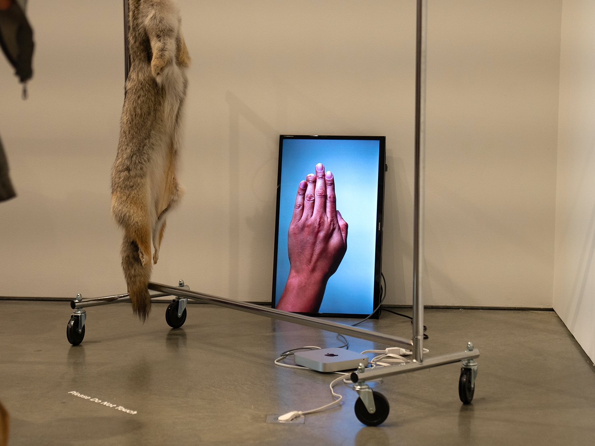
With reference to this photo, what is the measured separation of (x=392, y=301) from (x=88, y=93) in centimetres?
254

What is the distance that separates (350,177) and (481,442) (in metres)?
2.29

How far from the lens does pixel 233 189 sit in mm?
4360

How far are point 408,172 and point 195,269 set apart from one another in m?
1.60

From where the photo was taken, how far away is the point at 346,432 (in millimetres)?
2190

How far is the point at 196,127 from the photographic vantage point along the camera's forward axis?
436 cm

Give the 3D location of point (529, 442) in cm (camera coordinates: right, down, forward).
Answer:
(77, 73, 208)

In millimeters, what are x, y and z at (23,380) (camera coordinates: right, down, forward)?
(-1188, 687, 2798)

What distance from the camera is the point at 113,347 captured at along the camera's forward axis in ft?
10.9

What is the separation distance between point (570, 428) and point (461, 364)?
2.18 feet

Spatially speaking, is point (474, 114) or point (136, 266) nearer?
point (136, 266)

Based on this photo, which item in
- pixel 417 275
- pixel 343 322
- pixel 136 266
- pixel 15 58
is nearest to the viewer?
pixel 15 58

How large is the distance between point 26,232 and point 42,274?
32 cm

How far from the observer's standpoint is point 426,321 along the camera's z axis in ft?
12.6

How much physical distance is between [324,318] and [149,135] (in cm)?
164

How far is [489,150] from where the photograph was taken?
4107 mm

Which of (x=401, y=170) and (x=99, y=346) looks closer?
(x=99, y=346)

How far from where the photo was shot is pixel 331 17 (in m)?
4.20

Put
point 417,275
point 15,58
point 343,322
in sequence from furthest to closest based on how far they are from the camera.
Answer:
point 343,322, point 417,275, point 15,58

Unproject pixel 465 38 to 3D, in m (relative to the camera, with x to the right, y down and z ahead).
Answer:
(1.09, -1.21, 4.09)

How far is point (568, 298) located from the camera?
3.59 meters

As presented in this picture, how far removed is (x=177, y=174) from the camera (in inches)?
130
